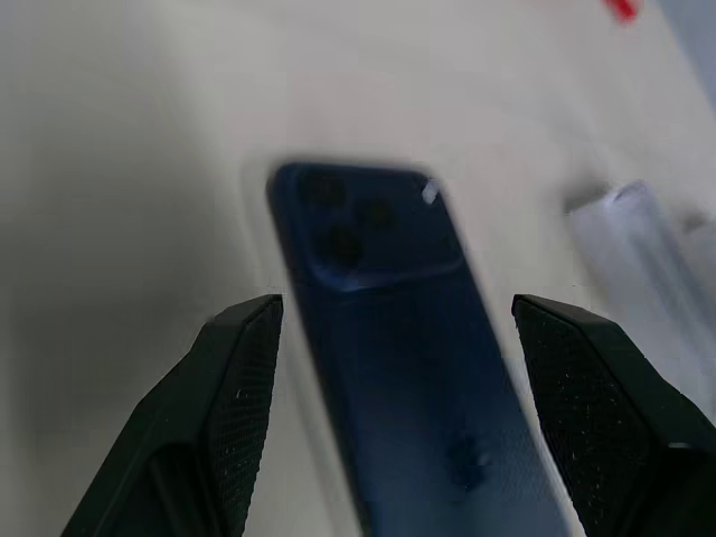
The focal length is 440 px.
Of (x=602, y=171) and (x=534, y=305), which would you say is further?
(x=602, y=171)

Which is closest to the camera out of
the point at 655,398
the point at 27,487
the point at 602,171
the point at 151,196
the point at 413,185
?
the point at 655,398

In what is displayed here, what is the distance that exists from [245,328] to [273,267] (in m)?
0.06

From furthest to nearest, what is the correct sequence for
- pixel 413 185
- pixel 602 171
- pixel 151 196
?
pixel 602 171, pixel 413 185, pixel 151 196

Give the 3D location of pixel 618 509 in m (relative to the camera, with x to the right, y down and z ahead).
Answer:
(0.038, 0.036, 0.063)

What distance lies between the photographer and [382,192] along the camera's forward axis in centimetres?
16.7

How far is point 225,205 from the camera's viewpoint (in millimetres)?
138

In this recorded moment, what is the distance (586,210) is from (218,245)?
0.23 meters

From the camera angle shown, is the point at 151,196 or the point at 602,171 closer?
the point at 151,196

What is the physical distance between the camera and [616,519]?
0.06m

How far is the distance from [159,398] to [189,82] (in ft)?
0.40

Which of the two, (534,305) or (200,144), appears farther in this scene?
(200,144)

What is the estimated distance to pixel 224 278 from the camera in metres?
0.13

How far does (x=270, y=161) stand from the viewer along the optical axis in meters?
0.15

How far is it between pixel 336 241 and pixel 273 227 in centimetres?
2.1

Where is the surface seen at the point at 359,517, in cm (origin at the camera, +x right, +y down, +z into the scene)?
(0.0, 7.1, 12.2)

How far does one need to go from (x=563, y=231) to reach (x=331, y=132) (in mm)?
160

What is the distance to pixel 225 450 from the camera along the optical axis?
65 mm

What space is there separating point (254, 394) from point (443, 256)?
0.365 ft

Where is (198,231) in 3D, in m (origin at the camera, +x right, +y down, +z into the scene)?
(-0.048, -0.011, 0.130)

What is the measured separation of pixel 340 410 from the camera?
0.421ft

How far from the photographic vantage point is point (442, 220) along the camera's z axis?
18.3cm

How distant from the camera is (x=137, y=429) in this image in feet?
0.20
